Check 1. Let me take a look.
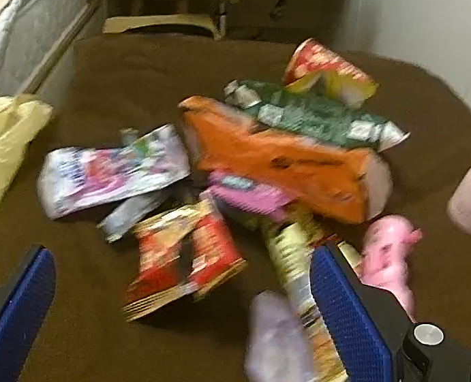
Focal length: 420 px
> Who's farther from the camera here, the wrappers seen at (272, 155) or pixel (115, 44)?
Pixel (115, 44)
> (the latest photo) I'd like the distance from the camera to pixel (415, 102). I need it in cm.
51.4 centimeters
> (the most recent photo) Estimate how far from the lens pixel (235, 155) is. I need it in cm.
28.0 centimeters
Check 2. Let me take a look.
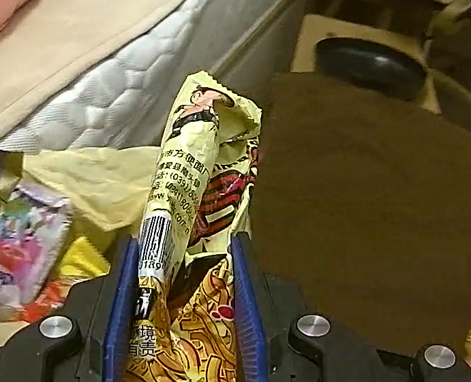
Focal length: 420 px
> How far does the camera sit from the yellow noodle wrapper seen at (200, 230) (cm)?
13.3 centimeters
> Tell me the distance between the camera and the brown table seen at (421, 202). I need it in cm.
32.0 centimeters
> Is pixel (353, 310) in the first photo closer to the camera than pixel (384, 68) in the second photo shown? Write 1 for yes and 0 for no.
1
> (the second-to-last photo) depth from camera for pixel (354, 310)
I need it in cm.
9.1 centimeters
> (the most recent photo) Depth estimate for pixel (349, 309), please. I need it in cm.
25.2 centimeters
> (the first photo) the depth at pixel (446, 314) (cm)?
27.5 centimeters
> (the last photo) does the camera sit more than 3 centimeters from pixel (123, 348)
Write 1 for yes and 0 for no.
1
